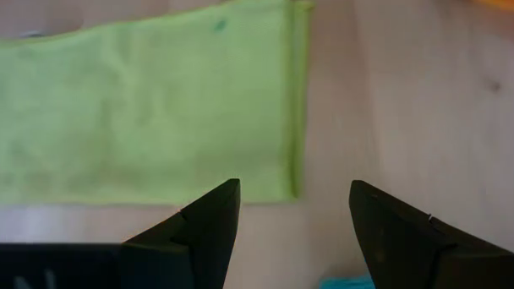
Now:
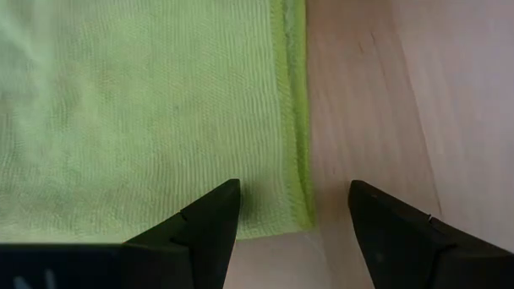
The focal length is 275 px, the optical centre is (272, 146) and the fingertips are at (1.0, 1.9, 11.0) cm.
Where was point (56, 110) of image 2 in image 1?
[137, 114]
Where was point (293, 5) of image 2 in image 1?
[298, 56]
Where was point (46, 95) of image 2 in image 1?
[132, 104]
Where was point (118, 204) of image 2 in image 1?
[173, 178]
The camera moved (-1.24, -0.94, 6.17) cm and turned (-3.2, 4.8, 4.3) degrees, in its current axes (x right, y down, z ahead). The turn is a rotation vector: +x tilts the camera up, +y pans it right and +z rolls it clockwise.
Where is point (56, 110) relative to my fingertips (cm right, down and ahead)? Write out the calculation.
Same point in image 1: (137, 114)
Lens distortion: small
With the camera's turn undone = (137, 114) rotated by (3.2, -4.8, -4.3) degrees = (103, 108)
Disparity in x = 103 - 56 = 47 px
Pixels from centre = 103 - 272 = -169 px
Depth = (focal length · move right - pixels from centre · move ahead) / disparity = (275 · (-1.24) - (-169) · 6.17) / 47 = (-341 - (-1042.73)) / 47 = 701.73 / 47 = 14.9 cm
Right of the camera ≈ -11.9 cm
Down from the camera ≈ -2.0 cm
From the fingertips = (right, down, depth) - fingertips = (-11.9, -2.0, 14.9) - (1.0, 1.9, 11.0) = (-12.9, -3.9, 3.9) cm
Between the fingers? no
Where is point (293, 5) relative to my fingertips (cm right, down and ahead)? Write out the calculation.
Same point in image 1: (298, 56)
Lens distortion: small
With the camera's turn undone = (298, 56) rotated by (3.2, -4.8, -4.3) degrees = (268, 38)
Disparity in y = 38 - 5 = 33 px
Pixels from centre = 38 - 146 = -108 px
Depth = (focal length · move down - pixels from centre · move ahead) / disparity = (275 · (-0.94) - (-108) · 6.17) / 33 = (-258.5 - (-666.36)) / 33 = 407.86 / 33 = 12.4 cm
Right of the camera = (x - centre x) · depth / focal length = (293 - 272) · 12.4 / 275 = 0.9 cm
Down from the camera = (y - centre y) · depth / focal length = (5 - 146) · 12.4 / 275 = -6.4 cm
From the fingertips = (right, down, depth) - fingertips = (0.9, -6.4, 12.4) - (1.0, 1.9, 11.0) = (-0.1, -8.3, 1.4) cm
Between the fingers? no
